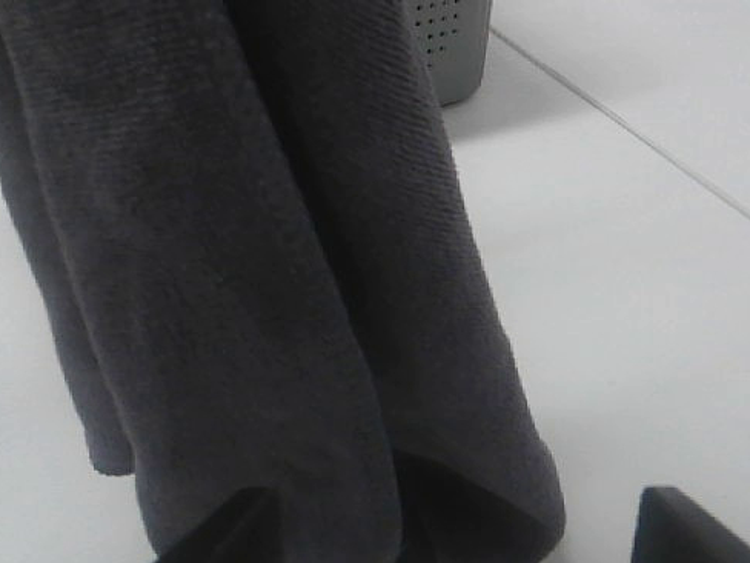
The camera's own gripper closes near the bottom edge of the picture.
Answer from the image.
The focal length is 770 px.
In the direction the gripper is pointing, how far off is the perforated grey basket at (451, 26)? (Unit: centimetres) 38.8 cm
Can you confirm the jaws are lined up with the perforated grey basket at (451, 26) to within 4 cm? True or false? false
